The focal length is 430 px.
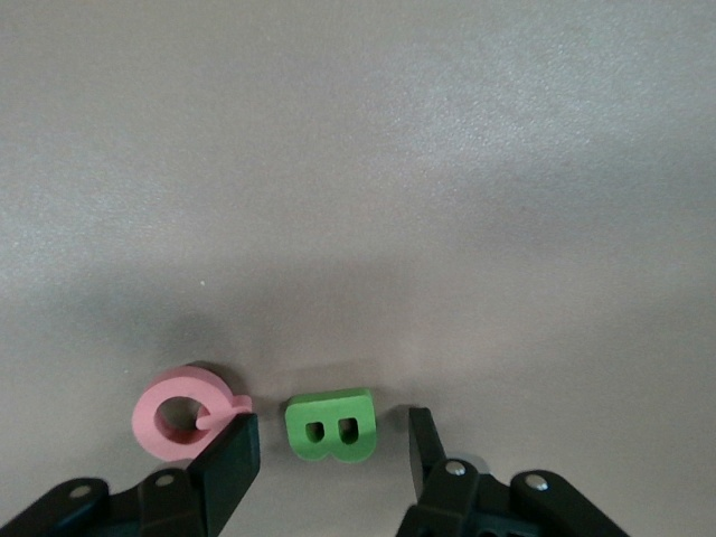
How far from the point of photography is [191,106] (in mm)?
145

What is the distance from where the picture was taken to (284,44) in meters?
0.142

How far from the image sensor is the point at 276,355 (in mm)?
156

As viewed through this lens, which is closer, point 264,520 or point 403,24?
point 403,24

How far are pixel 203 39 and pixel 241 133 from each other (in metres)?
0.032

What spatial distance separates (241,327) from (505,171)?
10.7cm

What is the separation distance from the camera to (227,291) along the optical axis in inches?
6.03

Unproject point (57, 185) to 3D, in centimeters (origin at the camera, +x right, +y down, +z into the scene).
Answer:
(-10.5, -2.9, 14.8)

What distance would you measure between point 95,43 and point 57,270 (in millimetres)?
79

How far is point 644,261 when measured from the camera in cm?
15.1

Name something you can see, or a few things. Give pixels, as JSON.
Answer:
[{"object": "pink ring-shaped letter", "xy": [181, 412]}]

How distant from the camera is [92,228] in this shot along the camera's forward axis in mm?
150

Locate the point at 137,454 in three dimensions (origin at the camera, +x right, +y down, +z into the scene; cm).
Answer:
(-8.4, 7.0, 16.2)

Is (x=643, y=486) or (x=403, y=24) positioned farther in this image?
(x=643, y=486)

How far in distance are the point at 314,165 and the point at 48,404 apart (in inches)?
5.22

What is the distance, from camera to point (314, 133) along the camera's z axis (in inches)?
5.74

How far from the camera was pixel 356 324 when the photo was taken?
0.155 m
